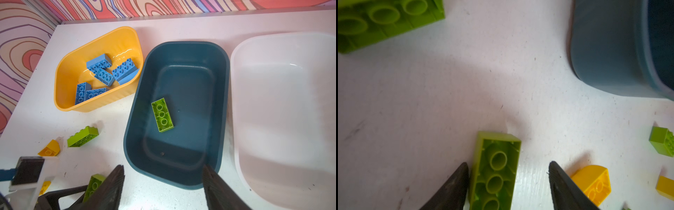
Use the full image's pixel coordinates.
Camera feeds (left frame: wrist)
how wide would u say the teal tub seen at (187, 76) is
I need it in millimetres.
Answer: 166 mm
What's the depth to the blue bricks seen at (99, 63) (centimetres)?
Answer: 33.7 cm
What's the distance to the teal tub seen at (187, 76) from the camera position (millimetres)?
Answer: 286 mm
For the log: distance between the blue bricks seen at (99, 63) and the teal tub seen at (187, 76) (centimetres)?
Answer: 25.0 cm
